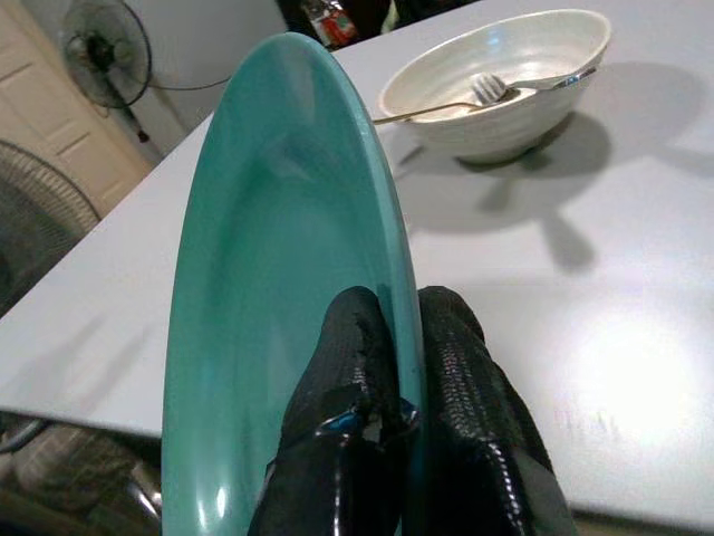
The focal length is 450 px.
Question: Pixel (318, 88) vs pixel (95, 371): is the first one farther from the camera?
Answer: No

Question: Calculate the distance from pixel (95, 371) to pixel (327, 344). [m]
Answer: Around 0.38 metres

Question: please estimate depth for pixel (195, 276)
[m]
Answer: Around 0.22 metres

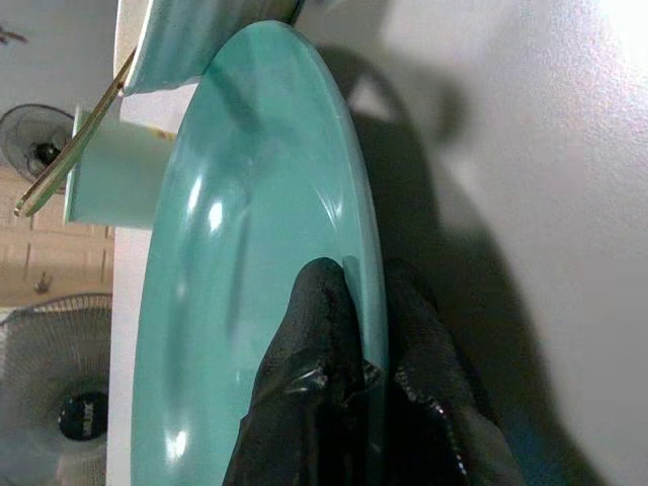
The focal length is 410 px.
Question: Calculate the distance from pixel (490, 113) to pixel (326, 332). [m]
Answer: Around 0.06 metres

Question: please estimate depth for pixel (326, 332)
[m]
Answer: Around 0.07 metres

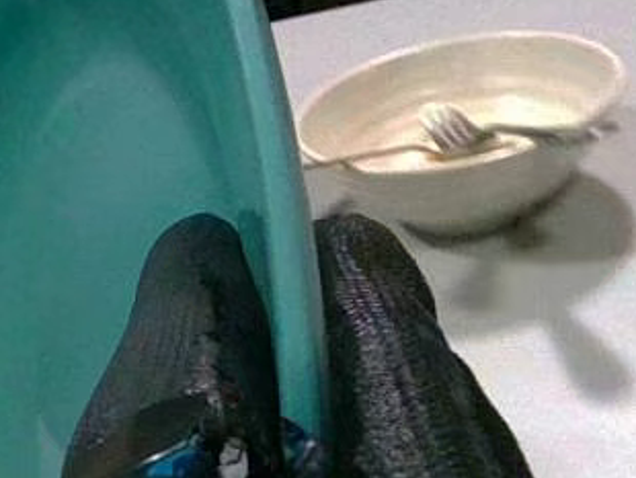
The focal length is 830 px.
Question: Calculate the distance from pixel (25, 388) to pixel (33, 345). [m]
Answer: Around 0.01 metres

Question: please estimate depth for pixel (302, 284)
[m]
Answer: Around 0.07 metres

